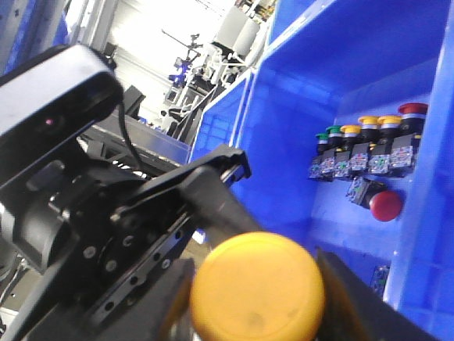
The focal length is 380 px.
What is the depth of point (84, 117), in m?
0.179
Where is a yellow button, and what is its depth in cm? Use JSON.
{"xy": [258, 291], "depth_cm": 10.4}
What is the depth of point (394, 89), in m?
0.541
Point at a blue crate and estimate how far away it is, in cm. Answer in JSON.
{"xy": [363, 56], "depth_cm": 52.2}
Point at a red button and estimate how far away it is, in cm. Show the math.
Pixel: (386, 205)
Edges: (372, 211), (400, 200)
Size in the image = sqrt((400 - 372)**2 + (211 - 200)**2) = 30 px
Actual size ~ 3.6 cm
Distance = focal length * actual size / size in the image = 380 * 3.6 / 30 = 45.6 cm
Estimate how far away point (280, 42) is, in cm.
55.2
